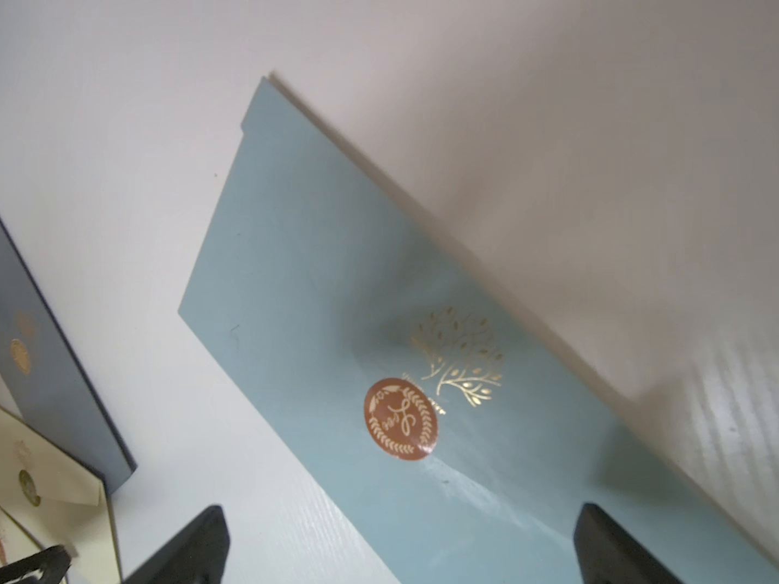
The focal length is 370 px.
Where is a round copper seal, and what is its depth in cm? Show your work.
Pixel: (397, 407)
Endpoints: (379, 381), (423, 457)
Span in pixels = sqrt((423 - 379)**2 + (457 - 381)**2) = 88 px
True span ~ 3.1 cm
Depth = focal length * true span / span in pixels = 370 * 3.1 / 88 = 13.0 cm
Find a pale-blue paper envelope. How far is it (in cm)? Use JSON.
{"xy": [324, 287], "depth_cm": 13.9}
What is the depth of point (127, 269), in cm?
18.6
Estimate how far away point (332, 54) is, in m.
0.121
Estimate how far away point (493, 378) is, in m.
0.120
